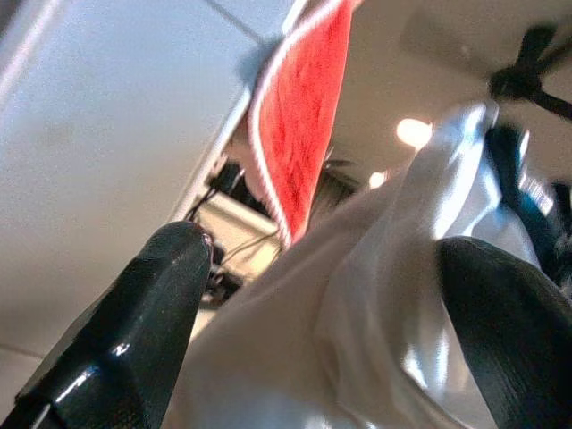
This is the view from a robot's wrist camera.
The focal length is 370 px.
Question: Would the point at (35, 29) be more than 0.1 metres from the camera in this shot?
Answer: yes

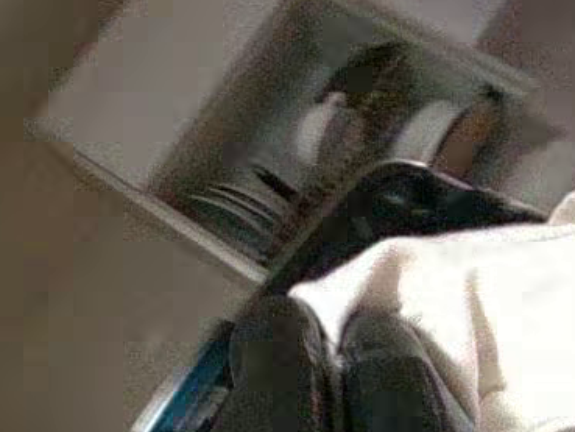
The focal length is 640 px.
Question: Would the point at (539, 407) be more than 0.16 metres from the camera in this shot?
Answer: no

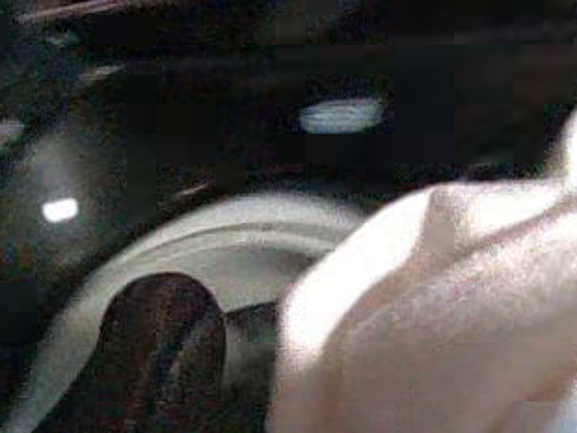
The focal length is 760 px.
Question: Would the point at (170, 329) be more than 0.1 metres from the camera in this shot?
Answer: no

